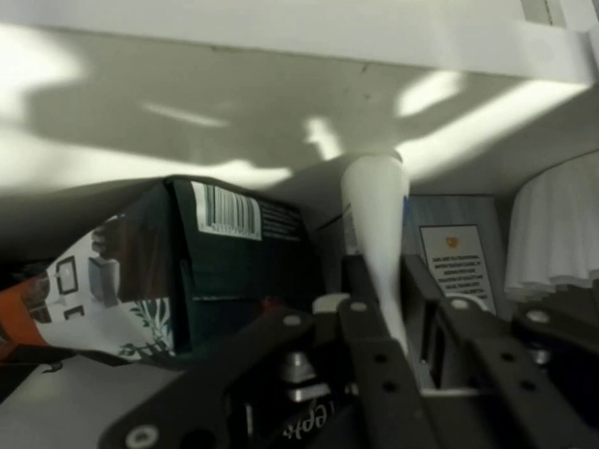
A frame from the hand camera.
From this vantage point, how far off is the spot at (475,125)?

6.2 inches

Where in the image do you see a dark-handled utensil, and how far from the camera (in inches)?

no dark-handled utensil visible

Locate the dark green box and estimate the distance from the camera (inches).

(251,264), 7.2 inches

Is the spot at (250,47) more than 2 inches from where the picture was taken?

yes

